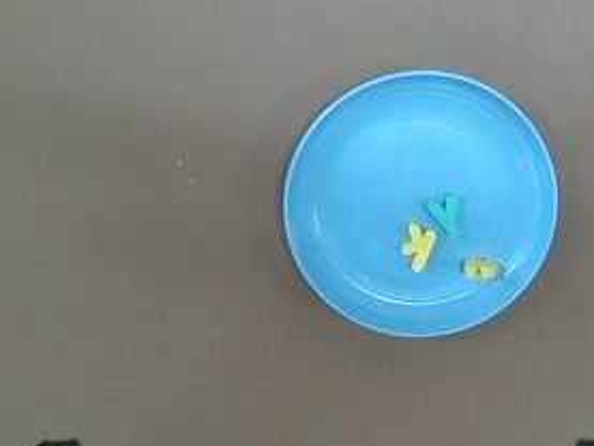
Q: Please work out how wide the blue plate is. (in inches) Number only.
A: 7.8
Q: Give the depth of the blue plate relative to the camera. (in inches) Number only.
A: 24.1
